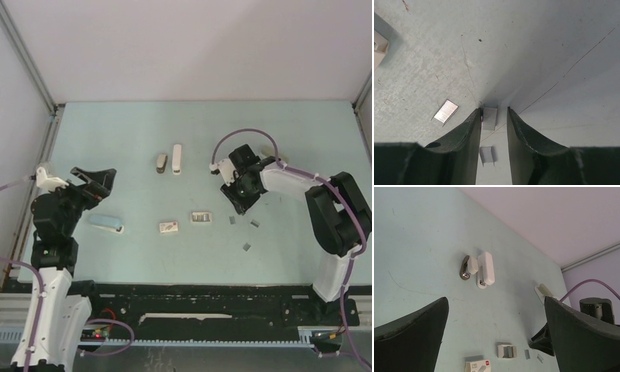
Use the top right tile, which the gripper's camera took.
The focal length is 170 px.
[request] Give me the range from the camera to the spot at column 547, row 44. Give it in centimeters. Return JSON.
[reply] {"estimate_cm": 11.9}
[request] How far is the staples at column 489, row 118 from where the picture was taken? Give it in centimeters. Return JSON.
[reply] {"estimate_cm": 15.3}
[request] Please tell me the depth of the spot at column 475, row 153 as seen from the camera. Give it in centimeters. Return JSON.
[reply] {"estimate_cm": 10.3}
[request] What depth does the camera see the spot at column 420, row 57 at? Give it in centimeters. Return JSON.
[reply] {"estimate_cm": 12.6}
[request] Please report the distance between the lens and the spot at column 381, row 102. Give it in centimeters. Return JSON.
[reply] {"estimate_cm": 15.0}
